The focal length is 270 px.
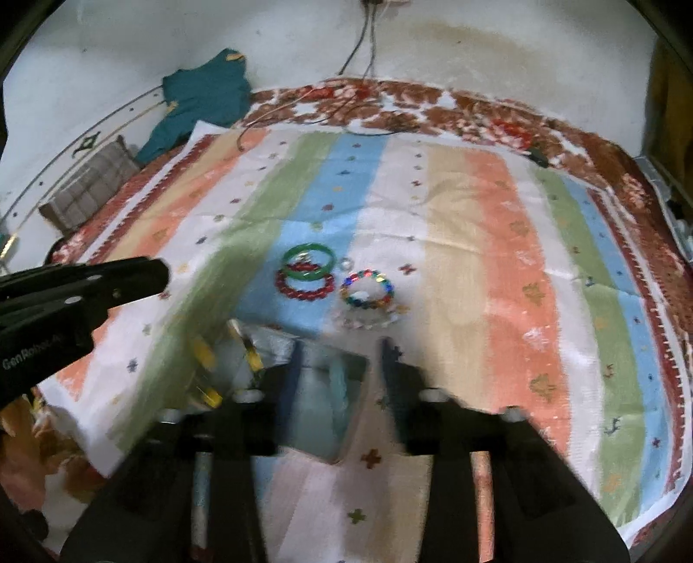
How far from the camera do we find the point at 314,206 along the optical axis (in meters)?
0.439

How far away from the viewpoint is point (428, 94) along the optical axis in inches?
27.73

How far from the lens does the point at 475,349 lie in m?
0.271

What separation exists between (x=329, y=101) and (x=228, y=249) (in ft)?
2.254

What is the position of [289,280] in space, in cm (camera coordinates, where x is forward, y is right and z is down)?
(34.4, -7.4, -0.4)

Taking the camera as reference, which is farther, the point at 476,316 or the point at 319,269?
the point at 319,269

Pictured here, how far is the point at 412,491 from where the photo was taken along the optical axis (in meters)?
0.179

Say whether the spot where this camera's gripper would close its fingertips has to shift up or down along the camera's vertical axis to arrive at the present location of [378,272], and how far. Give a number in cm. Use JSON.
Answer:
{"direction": "up", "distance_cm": 5.1}

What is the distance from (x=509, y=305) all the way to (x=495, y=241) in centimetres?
11.4

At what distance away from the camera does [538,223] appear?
39.5 cm

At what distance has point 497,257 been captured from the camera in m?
0.347

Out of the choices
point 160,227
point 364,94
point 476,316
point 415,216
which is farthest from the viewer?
point 364,94

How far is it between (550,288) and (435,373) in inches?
9.13

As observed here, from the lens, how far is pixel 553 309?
0.289m

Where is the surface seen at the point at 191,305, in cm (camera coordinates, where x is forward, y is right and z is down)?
(31.8, -20.9, 3.0)

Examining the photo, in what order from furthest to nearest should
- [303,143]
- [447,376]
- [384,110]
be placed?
[384,110] → [303,143] → [447,376]

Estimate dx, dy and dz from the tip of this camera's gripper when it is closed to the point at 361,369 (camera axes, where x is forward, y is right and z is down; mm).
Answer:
(85, 12, 35)

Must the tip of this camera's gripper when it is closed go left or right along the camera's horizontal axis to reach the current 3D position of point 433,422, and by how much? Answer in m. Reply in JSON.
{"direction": "right", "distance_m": 0.027}

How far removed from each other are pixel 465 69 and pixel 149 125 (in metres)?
1.251

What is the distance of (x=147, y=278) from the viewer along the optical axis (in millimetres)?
103

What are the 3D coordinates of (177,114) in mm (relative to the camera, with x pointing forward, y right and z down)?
(660, -597, -599)

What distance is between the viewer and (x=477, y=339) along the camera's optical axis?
278 mm

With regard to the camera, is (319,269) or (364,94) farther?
(364,94)

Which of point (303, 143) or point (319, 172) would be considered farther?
point (303, 143)

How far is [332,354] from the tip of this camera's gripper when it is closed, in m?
0.094

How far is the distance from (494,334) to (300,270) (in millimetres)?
262

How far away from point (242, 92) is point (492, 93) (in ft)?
3.054
